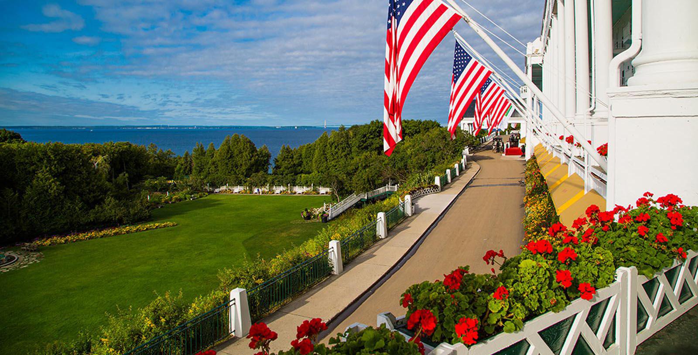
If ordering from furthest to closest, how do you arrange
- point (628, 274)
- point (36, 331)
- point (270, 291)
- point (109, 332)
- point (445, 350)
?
point (36, 331), point (270, 291), point (109, 332), point (628, 274), point (445, 350)

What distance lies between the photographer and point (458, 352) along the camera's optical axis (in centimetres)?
328

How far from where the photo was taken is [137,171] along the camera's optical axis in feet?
189

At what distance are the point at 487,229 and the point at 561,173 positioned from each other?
3.50 metres

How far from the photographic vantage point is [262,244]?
87.0ft

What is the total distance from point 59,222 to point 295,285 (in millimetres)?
28889

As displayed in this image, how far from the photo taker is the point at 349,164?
4616cm

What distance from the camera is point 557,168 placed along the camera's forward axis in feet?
51.0

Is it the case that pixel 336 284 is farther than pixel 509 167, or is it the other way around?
pixel 509 167

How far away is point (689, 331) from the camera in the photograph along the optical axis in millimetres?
4758

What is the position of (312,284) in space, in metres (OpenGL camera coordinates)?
(-1.06, -3.11, -11.77)

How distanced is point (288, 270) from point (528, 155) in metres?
32.4

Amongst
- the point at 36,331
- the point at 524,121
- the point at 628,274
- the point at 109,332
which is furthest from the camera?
the point at 524,121

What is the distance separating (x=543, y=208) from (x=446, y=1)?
8.56 meters

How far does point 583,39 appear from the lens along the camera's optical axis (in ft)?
41.2

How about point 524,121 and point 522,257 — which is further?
point 524,121

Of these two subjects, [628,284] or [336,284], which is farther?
[336,284]

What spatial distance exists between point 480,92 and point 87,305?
20844 millimetres

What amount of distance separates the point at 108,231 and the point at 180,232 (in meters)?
6.26

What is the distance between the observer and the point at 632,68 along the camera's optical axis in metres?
13.6

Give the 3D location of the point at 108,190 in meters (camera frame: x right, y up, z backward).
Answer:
(-21.65, -1.18, -36.28)

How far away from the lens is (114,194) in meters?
37.1

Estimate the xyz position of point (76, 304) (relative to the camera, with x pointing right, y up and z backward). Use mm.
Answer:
(-11496, -5348, -16984)
